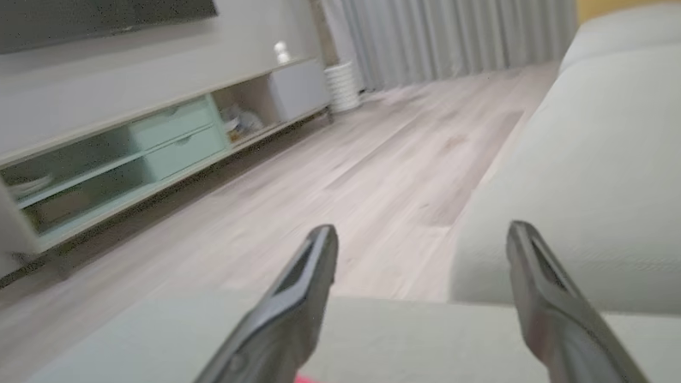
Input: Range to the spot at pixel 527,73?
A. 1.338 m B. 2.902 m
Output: B. 2.902 m
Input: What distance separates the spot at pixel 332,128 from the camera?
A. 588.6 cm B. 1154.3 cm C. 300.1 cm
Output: C. 300.1 cm
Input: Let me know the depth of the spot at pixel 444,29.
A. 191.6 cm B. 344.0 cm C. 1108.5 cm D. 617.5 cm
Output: B. 344.0 cm
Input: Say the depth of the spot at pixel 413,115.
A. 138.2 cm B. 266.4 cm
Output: B. 266.4 cm
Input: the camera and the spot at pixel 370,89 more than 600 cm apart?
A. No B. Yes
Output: A. No
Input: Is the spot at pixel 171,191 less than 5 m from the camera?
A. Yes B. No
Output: A. Yes
